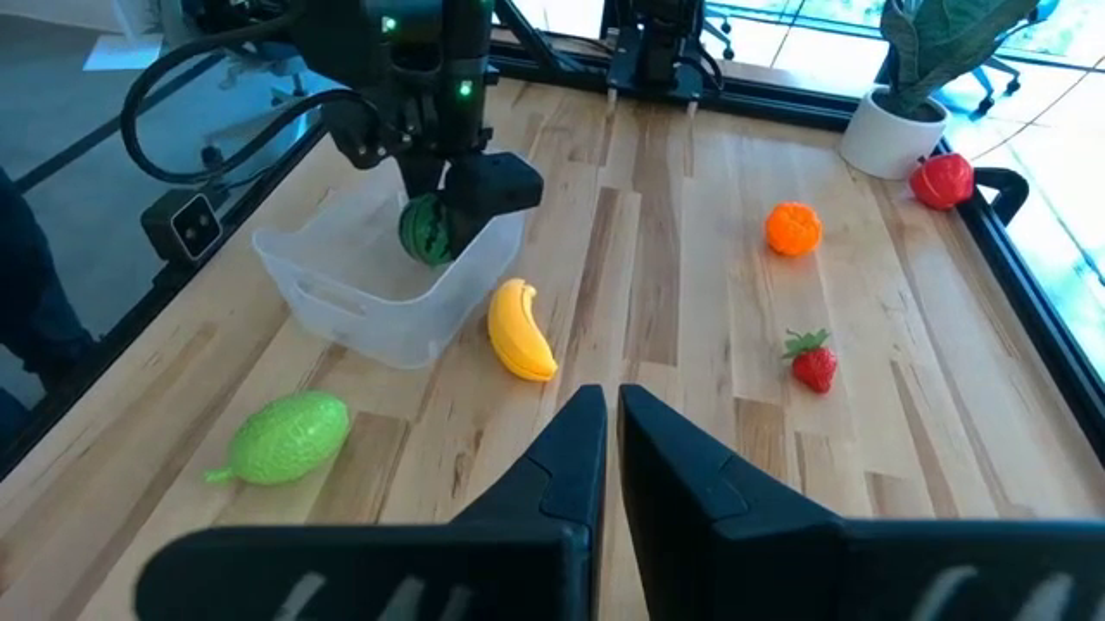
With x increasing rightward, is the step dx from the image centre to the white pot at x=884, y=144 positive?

Yes.

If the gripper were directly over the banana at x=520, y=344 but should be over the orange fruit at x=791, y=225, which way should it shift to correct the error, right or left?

Right.

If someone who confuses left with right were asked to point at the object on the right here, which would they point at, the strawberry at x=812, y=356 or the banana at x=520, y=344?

The banana.

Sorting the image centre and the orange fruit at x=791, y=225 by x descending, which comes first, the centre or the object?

The object.

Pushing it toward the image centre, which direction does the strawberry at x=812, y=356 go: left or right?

Left.

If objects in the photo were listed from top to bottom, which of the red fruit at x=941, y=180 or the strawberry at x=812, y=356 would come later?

The strawberry.

